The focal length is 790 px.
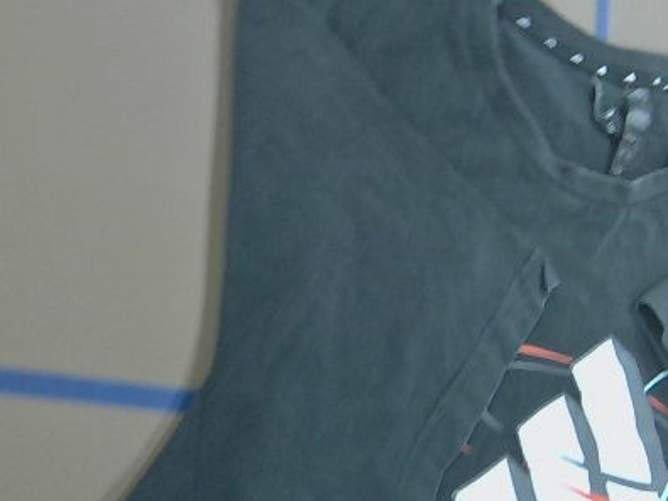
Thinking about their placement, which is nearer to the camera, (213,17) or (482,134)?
(213,17)

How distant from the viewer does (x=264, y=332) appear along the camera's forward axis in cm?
33.7

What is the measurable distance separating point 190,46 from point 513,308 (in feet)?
0.669

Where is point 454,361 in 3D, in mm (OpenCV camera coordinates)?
(59, 55, 384)

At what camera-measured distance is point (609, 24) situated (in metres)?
0.475

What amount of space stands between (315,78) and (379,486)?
189mm

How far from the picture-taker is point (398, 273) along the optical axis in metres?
0.377

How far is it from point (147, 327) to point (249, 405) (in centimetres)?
5.3

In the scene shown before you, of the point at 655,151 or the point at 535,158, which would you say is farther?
the point at 655,151

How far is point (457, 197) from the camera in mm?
400

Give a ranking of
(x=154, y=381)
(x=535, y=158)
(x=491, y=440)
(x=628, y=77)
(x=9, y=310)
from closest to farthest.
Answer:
(x=9, y=310), (x=154, y=381), (x=491, y=440), (x=535, y=158), (x=628, y=77)

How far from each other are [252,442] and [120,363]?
0.063 m

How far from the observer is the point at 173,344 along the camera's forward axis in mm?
325

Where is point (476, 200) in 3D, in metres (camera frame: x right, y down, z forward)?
(0.073, -0.026, 0.404)

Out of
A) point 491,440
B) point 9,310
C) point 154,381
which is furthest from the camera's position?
point 491,440

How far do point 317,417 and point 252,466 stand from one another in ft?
0.119

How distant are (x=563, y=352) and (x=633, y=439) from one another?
0.069m

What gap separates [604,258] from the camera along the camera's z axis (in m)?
0.441

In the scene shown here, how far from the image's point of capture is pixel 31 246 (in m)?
0.306

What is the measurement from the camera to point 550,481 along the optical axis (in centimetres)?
40.2

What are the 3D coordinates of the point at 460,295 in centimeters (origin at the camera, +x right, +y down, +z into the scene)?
(6.4, 2.2, 39.2)

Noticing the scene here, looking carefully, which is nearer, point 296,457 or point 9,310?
point 9,310

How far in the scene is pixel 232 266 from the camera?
335 millimetres
